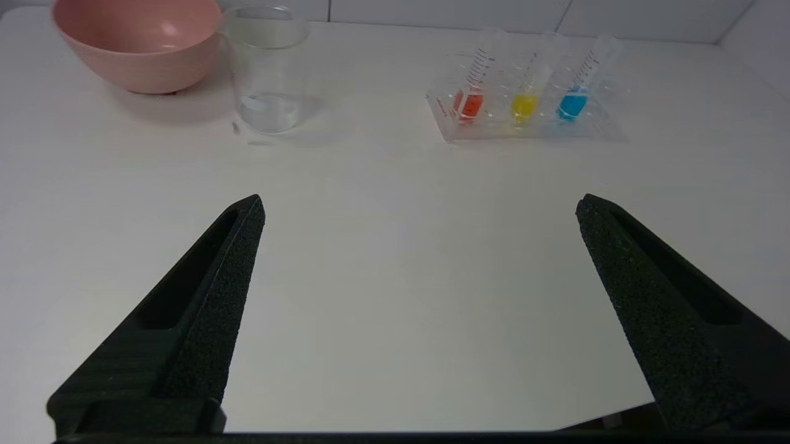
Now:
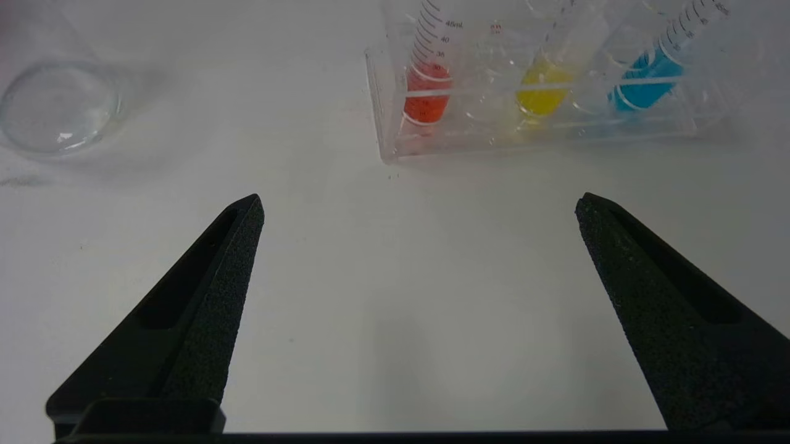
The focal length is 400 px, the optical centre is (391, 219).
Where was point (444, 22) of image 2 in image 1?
[487, 58]
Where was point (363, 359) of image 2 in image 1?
[464, 224]
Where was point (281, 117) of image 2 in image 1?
[395, 113]
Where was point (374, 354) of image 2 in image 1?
[469, 222]
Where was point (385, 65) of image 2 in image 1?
[445, 92]
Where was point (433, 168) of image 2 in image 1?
[482, 139]
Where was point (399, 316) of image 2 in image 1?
[479, 205]
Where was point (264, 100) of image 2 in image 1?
[384, 105]
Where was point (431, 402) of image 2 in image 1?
[504, 244]
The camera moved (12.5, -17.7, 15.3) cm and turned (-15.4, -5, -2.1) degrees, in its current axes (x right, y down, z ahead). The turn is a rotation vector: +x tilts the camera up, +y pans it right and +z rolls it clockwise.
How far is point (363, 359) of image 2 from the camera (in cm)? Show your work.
In image 1: (464, 224)
Lens distortion: small
Without the rotation = (464, 224) rotated by (15.4, 5, 2.1) degrees = (506, 117)
Parallax in y = 117 - 359 = -242 px
Pixels from centre = 117 - 219 = -102 px
Depth = (focal length * move down - pixels from centre * move ahead) / parallax = (400 * (-17.7) - (-102) * 15.3) / (-242) = (-7080 - (-1560.6)) / (-242) = -5519.4 / (-242) = 22.8 cm
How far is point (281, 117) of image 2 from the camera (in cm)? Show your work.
In image 1: (395, 113)
Lens distortion: small
Without the rotation = (395, 113) rotated by (15.4, 5, 2.1) degrees = (439, -14)
Parallax in x = 439 - 281 = 158 px
Pixels from centre = 439 - 391 = 48 px
Depth = (focal length * move right - pixels from centre * move ahead) / parallax = (400 * 12.5 - 48 * 15.3) / 158 = (5000 - 734.4) / 158 = 4265.6 / 158 = 27.0 cm
